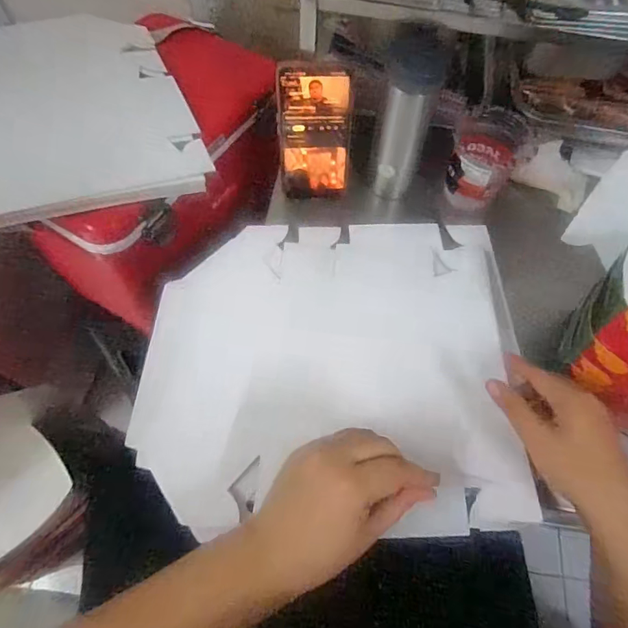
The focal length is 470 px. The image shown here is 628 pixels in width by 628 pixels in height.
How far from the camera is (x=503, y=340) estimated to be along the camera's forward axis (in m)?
0.486

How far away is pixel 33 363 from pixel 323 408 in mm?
748

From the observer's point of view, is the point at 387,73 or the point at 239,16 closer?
the point at 387,73

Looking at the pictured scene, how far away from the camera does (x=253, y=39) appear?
78.6 cm

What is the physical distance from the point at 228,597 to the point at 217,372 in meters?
0.191

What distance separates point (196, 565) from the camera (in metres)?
0.362

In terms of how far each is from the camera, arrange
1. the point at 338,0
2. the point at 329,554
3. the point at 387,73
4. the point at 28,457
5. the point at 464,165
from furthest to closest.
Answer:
the point at 28,457, the point at 464,165, the point at 387,73, the point at 338,0, the point at 329,554

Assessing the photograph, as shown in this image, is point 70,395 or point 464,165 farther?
point 70,395

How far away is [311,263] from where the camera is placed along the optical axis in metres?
0.526

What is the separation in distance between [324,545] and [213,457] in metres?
0.151

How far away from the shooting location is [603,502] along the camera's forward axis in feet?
1.121

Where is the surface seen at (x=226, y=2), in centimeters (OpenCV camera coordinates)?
(-14.2, -51.3, 73.7)

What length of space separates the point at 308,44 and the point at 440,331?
0.308m

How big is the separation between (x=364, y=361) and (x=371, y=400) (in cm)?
4.0

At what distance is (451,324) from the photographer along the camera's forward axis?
0.480 metres

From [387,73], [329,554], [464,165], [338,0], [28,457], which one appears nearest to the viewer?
[329,554]

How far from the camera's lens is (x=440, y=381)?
43.5cm

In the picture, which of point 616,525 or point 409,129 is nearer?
point 616,525

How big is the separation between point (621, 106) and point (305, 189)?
0.390m

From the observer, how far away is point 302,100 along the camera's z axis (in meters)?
0.463

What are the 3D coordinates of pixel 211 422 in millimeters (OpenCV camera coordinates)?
(-93, 98, 455)

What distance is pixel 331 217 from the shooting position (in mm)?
589

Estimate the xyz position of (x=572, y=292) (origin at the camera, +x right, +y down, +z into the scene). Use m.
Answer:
(0.303, -0.027, 0.535)
